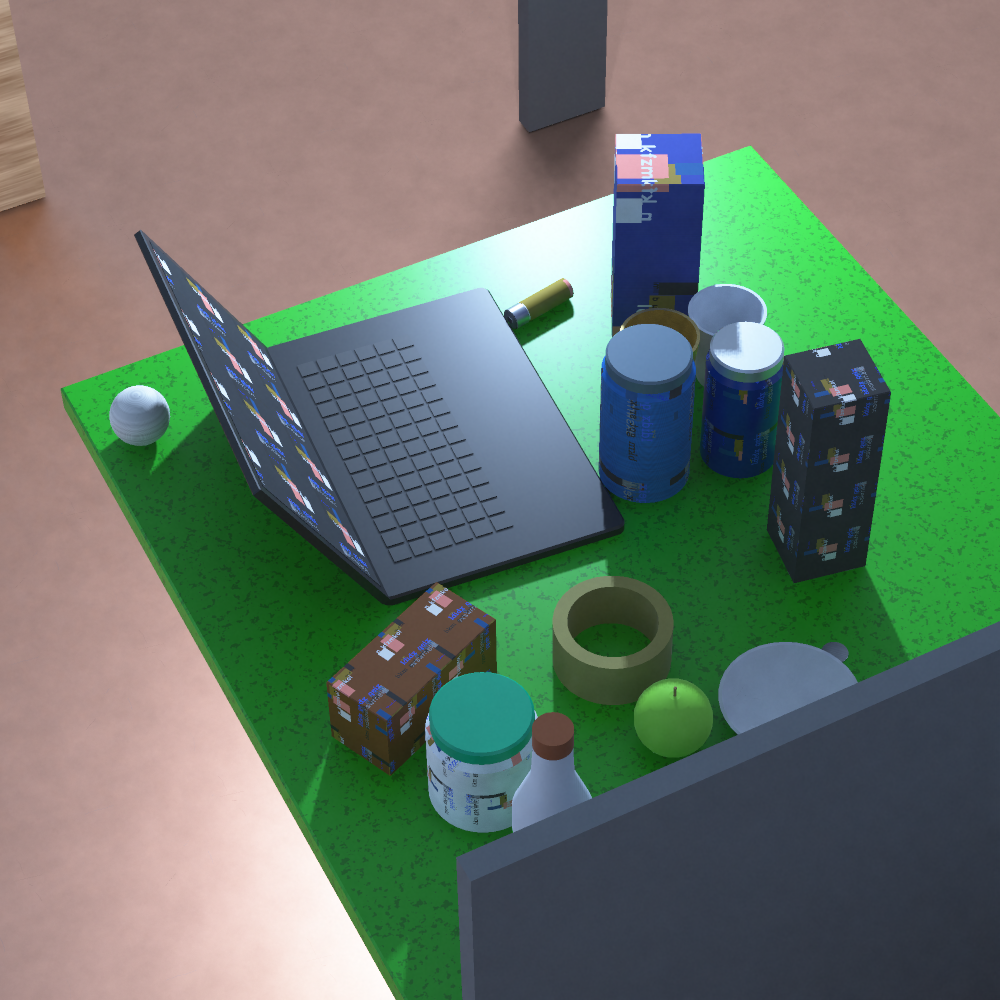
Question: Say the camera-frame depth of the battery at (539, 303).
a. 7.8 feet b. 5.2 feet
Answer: a

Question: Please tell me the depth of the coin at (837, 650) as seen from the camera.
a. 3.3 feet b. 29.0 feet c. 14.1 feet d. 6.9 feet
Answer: d

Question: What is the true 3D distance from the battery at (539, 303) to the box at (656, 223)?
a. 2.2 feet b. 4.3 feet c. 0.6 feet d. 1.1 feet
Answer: c

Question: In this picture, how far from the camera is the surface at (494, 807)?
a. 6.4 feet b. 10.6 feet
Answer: a

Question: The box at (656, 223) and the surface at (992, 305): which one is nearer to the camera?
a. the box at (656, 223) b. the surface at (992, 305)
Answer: a

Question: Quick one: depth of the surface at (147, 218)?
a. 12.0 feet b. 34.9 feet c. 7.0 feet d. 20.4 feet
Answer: a

